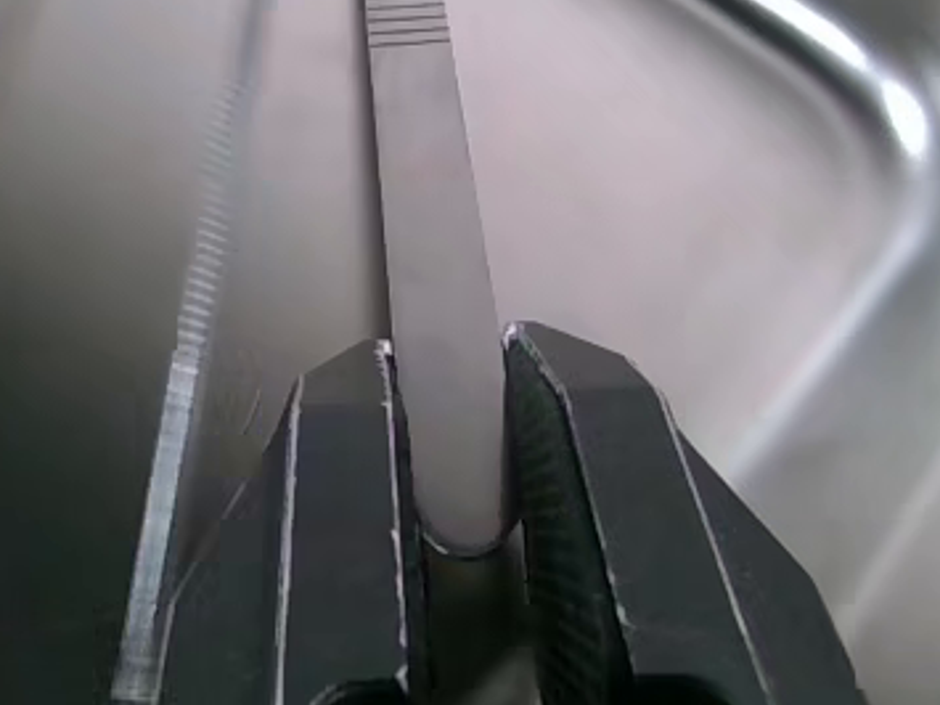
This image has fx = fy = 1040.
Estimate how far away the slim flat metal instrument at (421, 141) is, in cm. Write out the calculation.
Physical span ≈ 1.0 cm
Edges: (376, 147), (468, 136)
Apparent span = √((468 - 376)² + (147 - 136)²) = 93 px
Depth = focal length × physical span / apparent span = 1040 × 1.0 / 93 = 11.2 cm
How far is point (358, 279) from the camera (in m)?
0.122
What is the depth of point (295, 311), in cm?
11.9
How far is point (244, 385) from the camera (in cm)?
11.3
